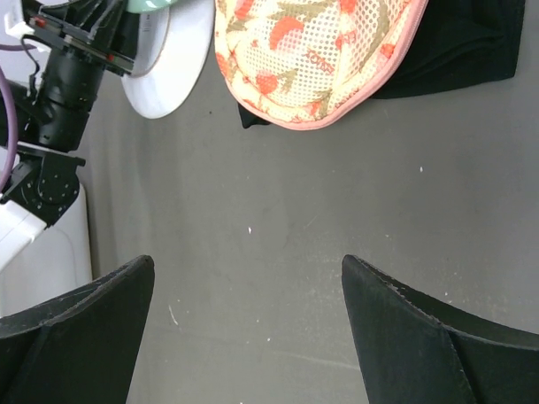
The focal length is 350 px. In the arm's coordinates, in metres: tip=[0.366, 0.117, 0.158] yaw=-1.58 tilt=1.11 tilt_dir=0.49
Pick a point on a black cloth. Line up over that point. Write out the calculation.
Black cloth: at (465, 44)
Spot straight below the gripper: (385, 248)
Offset right in the picture ≈ 0.061 m
Offset up in the picture ≈ 0.118 m
Picture right, in the arm's axes = (cos(yaw), sin(yaw)) = (cos(-1.58), sin(-1.58)) = (-0.009, -1.000)
Picture up, in the arm's axes = (-sin(yaw), cos(yaw)) = (1.000, -0.009)
Move = offset right × picture right + offset up × picture up = 0.061 × (-0.009, -1.000) + 0.118 × (1.000, -0.009) = (0.117, -0.062) m
Target = tip + move = (0.366, 0.117) + (0.117, -0.062) = (0.483, 0.055) m
Length of the move = √(0.117² + (-0.062)²) = 0.132 m
Lined up already (within 0.02 m)? 0.132 ≥ 0.02, so no
